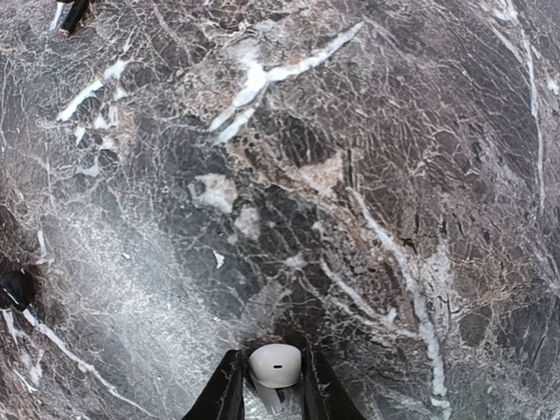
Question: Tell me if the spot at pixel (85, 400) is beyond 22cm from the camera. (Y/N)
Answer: N.

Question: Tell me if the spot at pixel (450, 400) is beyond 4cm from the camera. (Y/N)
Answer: Y.

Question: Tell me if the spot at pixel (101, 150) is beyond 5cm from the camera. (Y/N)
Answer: Y.

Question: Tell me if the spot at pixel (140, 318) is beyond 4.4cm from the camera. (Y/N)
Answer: Y.

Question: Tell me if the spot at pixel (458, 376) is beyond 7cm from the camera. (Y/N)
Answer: Y.

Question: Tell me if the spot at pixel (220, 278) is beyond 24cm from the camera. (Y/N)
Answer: N.

